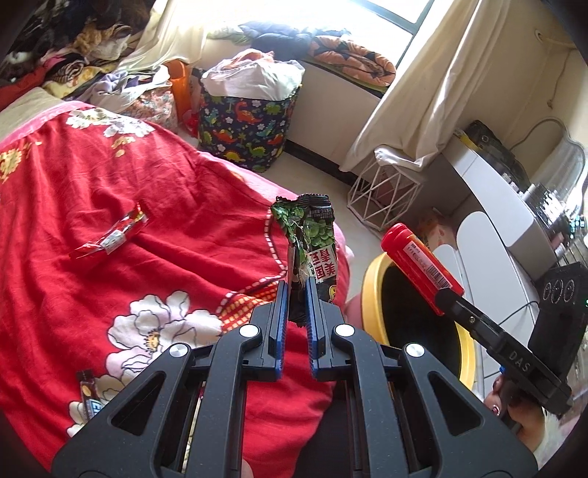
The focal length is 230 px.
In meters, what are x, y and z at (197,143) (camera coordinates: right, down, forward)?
(-0.584, -0.549, 1.207)

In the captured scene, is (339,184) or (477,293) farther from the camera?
(339,184)

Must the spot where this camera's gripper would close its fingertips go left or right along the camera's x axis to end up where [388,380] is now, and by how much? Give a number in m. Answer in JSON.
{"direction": "right", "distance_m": 0.034}

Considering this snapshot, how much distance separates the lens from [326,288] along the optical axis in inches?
5.44

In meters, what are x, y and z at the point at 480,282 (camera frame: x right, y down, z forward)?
(0.576, 0.149, 0.509)

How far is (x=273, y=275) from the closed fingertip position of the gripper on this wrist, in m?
0.122

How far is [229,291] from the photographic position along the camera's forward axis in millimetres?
205

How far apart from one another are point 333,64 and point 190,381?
4.789 ft

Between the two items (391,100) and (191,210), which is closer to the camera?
(191,210)

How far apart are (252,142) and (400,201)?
88.5 cm

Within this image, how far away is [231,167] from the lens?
0.363m

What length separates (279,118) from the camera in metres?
1.024

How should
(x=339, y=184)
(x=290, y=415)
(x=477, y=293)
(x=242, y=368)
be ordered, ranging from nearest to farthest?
(x=242, y=368), (x=290, y=415), (x=477, y=293), (x=339, y=184)

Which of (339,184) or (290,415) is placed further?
(339,184)

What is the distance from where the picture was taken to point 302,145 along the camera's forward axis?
142.9cm

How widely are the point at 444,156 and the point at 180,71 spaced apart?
167.9 cm

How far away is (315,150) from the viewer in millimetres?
1441

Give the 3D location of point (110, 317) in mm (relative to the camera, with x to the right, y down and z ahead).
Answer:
(-159, 73, 138)

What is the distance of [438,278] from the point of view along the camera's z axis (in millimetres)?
161

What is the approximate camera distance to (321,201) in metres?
0.149

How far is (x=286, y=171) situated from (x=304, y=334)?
4.064 feet

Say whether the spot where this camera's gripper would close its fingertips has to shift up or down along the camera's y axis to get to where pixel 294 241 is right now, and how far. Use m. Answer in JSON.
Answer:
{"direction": "up", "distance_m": 0.031}

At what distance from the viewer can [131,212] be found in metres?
0.198

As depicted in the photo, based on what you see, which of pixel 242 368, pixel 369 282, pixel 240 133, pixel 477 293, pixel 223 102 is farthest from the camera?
pixel 240 133

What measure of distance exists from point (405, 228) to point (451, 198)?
4.745 ft

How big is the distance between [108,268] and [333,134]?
141.1 centimetres

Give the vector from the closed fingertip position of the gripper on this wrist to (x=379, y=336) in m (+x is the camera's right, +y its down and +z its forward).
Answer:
(0.083, 0.065, 0.062)
